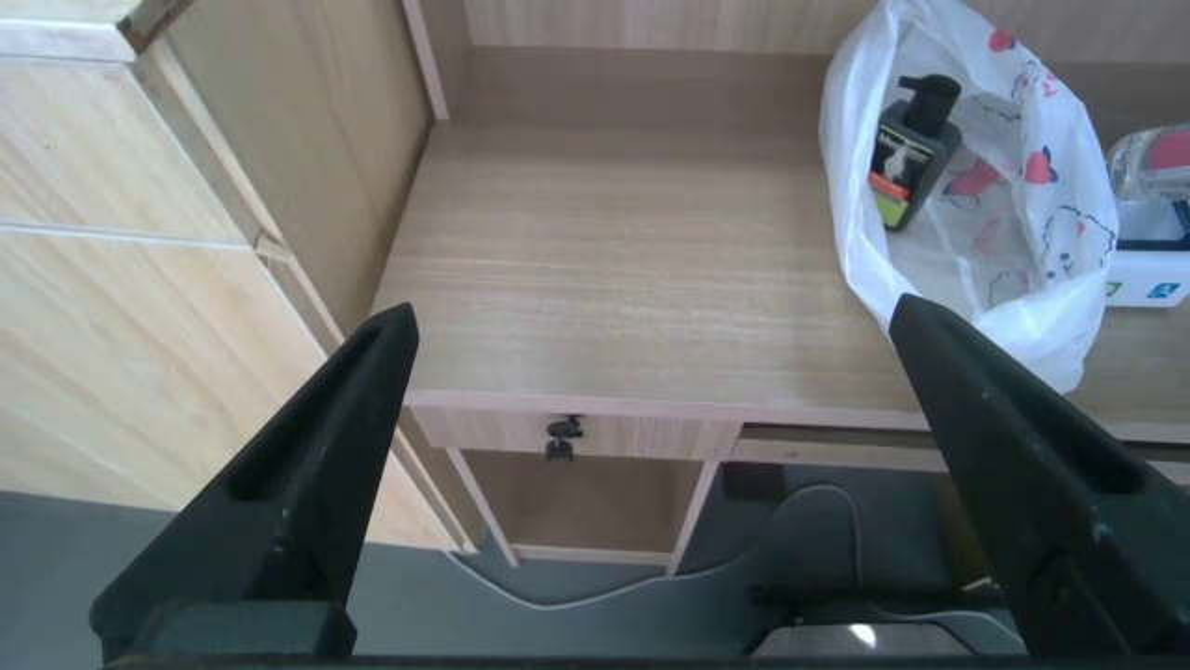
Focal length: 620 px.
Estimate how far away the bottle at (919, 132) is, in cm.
53.0
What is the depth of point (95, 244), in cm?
43.4
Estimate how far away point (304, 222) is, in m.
0.457
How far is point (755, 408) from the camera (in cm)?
47.6
